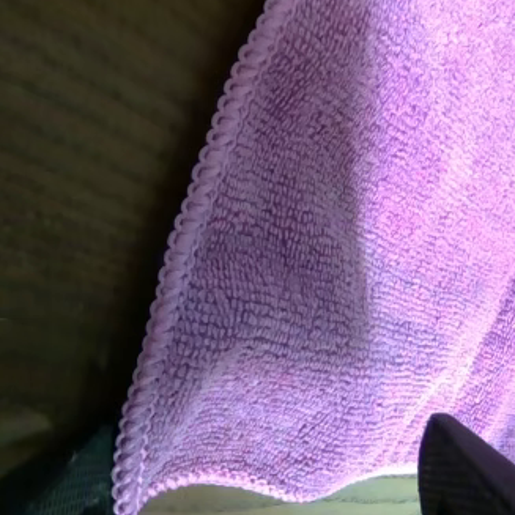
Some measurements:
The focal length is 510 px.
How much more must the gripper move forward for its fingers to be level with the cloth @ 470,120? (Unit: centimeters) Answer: ~6 centimeters
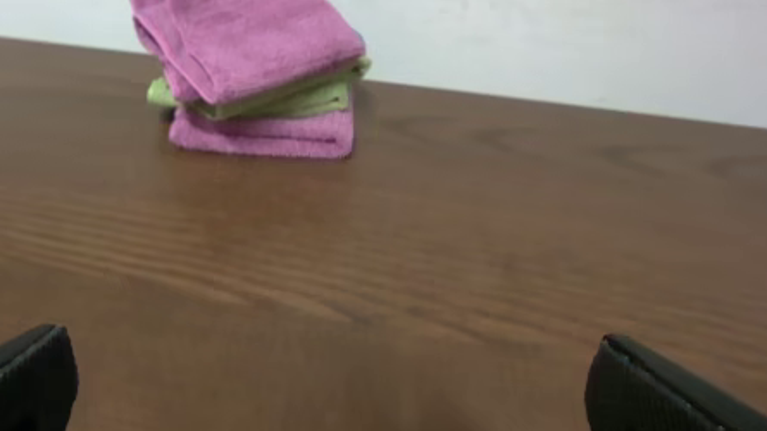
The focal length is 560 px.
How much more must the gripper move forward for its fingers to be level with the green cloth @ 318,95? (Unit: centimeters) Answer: ~39 centimeters
